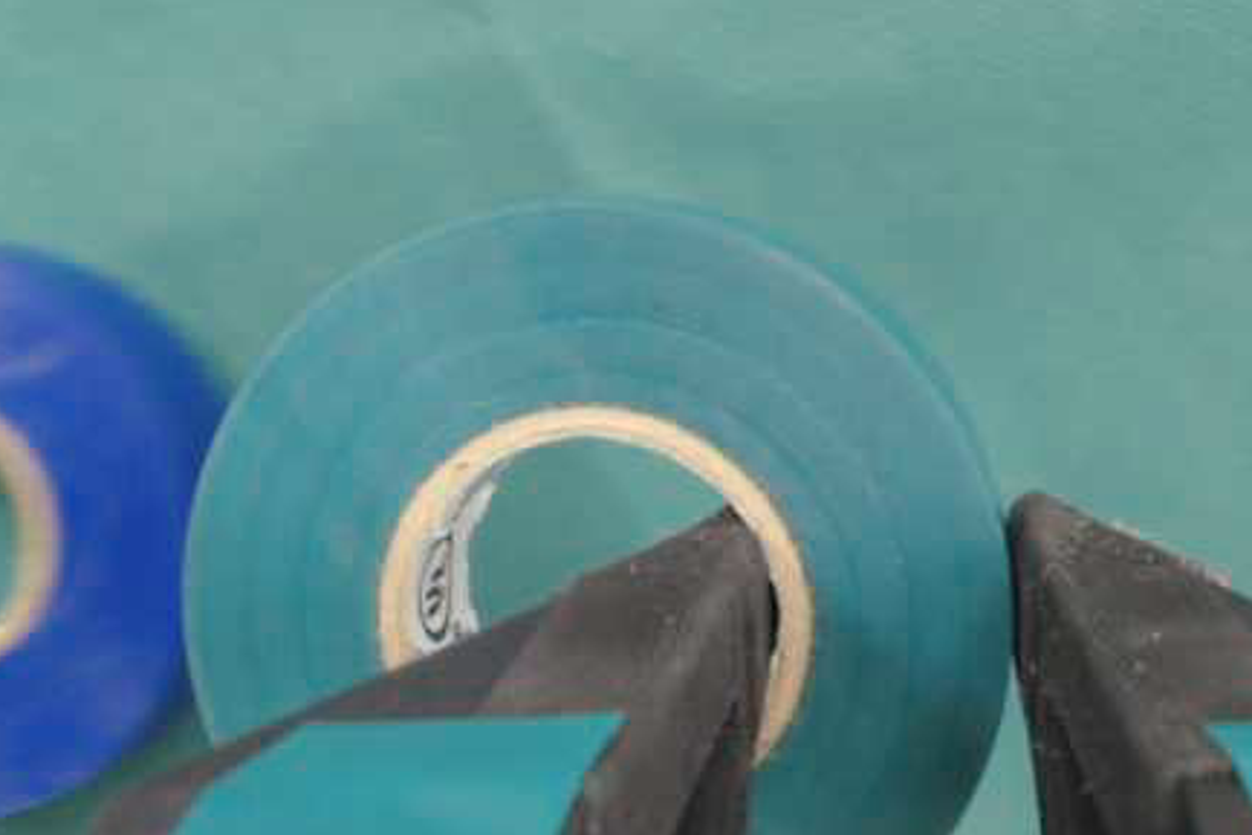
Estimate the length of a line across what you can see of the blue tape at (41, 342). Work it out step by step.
True size ~ 6.5 cm
Edges: (78, 270), (78, 784)
Apparent size = 784 - 270 = 514 px
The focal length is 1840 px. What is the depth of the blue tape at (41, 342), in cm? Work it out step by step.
Distance = focal length * true size / apparent size = 1840 * 6.5 / 514 = 23.3 cm
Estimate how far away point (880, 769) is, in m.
0.148
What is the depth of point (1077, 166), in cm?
22.9
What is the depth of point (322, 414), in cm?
14.4
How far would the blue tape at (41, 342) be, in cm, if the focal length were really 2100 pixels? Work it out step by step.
Distance = focal length * true size / apparent size = 2100 * 6.5 / 514 = 26.6 cm
